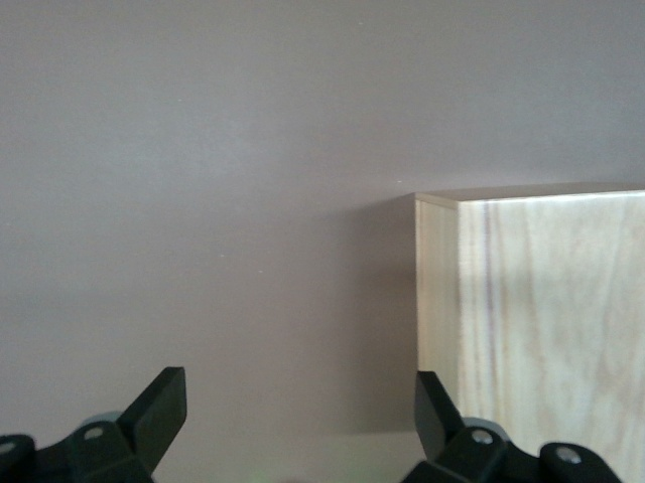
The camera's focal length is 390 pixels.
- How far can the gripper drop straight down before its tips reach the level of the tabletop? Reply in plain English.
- The drop is 46.0 centimetres.
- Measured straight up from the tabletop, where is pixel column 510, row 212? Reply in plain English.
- Its height is 21.3 centimetres.
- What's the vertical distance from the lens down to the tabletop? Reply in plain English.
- The camera is at 61.1 centimetres.
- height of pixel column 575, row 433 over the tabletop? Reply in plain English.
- Its height is 21.2 centimetres.
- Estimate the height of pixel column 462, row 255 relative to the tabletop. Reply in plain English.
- Its height is 21.3 centimetres.
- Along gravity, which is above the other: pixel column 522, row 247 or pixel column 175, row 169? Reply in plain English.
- Pixel column 522, row 247 is higher.
